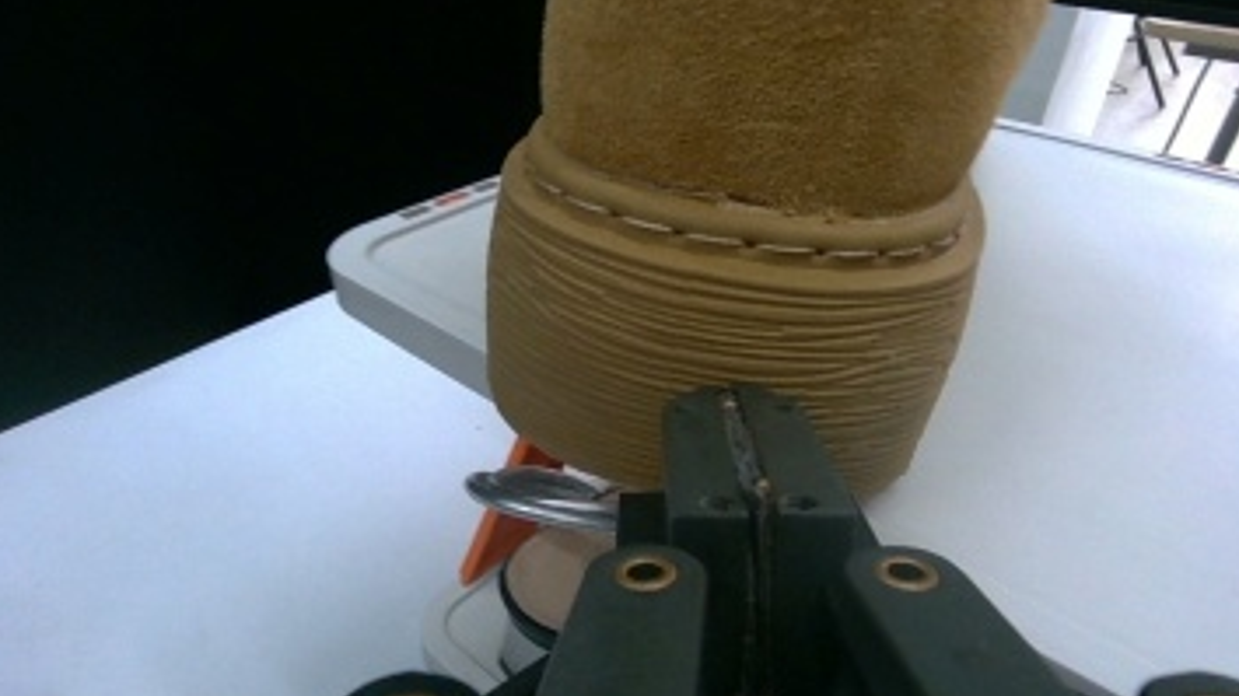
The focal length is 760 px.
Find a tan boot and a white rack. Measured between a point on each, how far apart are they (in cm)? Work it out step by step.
Tan boot: at (743, 211), depth ≈ 9.7 cm
White rack: at (1212, 316), depth ≈ 18.7 cm
Gap across the image ≈ 12.6 cm
Depth gap = 18.7 - 9.7 = 9.0 cm
Straight-line distance = sqrt(gap across the image^2 + depth gap^2) = sqrt(12.6^2 + 9.0^2) = 15.5 cm
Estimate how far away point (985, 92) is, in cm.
11.1
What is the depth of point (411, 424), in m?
0.41
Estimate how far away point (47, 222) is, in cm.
79.3
